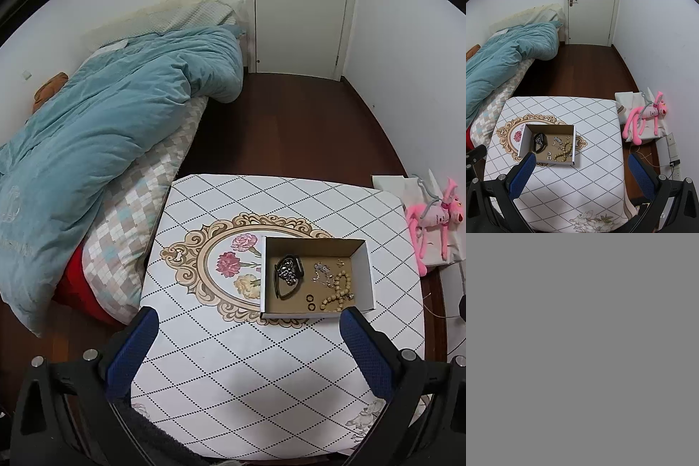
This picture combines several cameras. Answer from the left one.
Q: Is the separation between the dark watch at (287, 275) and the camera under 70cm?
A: Yes.
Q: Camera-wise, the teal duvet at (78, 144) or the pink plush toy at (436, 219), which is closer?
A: The teal duvet.
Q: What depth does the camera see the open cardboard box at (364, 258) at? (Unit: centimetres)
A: Approximately 31.8cm.
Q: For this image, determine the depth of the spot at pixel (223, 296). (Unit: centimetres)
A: Approximately 36.9cm.
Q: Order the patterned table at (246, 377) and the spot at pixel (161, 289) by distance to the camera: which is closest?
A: The patterned table at (246, 377).
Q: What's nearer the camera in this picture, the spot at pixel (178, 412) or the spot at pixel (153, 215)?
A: The spot at pixel (178, 412).
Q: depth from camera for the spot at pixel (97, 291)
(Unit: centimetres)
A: Approximately 38.0cm.
